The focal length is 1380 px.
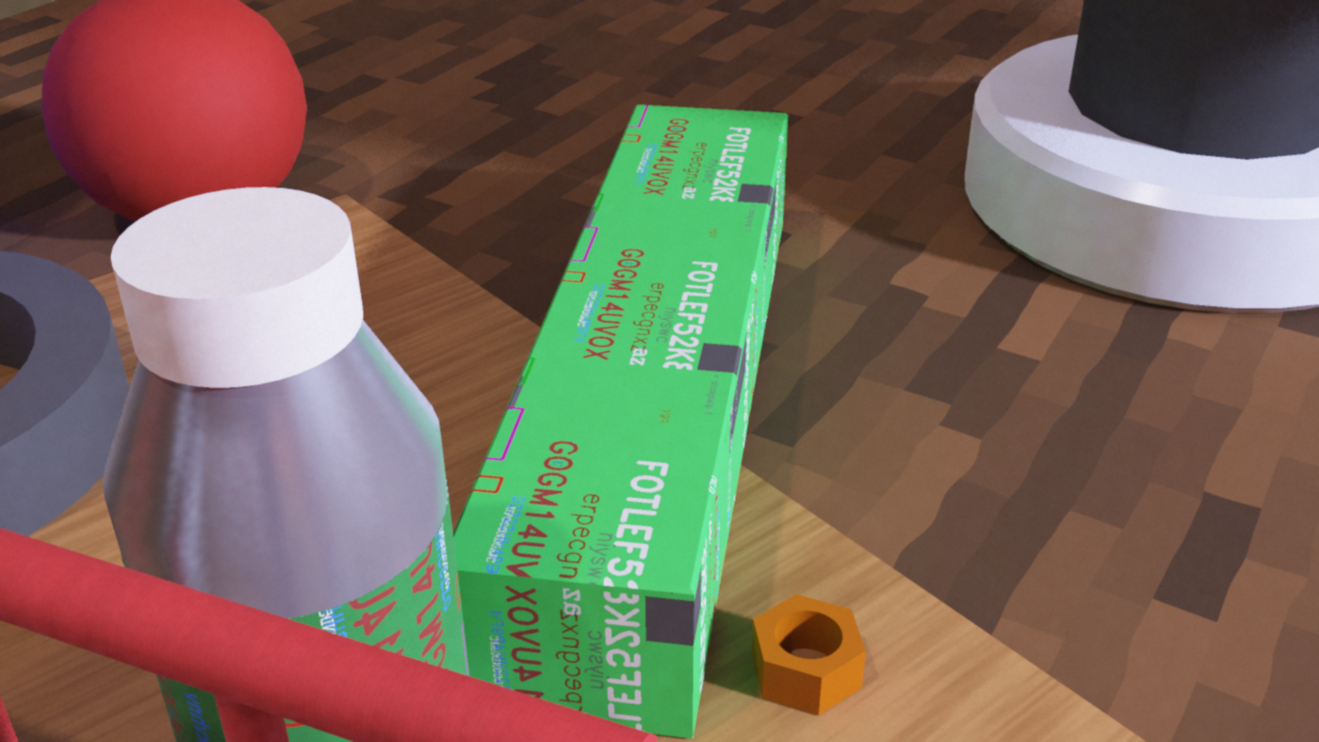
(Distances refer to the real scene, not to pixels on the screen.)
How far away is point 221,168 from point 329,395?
230 millimetres

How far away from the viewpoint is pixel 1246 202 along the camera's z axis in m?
0.360

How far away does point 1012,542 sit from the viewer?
30.1cm

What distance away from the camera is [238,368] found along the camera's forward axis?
0.172m

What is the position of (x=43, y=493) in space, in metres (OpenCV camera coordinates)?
(-0.134, 0.027, 0.300)

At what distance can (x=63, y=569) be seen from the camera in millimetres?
147

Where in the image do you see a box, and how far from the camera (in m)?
(630,430), 0.269 m

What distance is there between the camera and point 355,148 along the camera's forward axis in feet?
1.548

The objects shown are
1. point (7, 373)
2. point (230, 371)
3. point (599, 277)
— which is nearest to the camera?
point (230, 371)

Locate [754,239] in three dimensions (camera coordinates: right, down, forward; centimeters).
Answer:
(2.3, -3.2, 33.3)

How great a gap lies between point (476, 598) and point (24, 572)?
0.332ft

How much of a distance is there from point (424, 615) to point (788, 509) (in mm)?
123

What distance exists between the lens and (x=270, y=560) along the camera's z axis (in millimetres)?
179

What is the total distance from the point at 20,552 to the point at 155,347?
3.3 centimetres

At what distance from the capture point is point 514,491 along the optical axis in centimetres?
25.3

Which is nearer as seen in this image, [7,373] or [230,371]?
[230,371]

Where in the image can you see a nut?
(810,633)

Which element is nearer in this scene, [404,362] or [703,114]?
[404,362]

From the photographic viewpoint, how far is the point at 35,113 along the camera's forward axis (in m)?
0.498
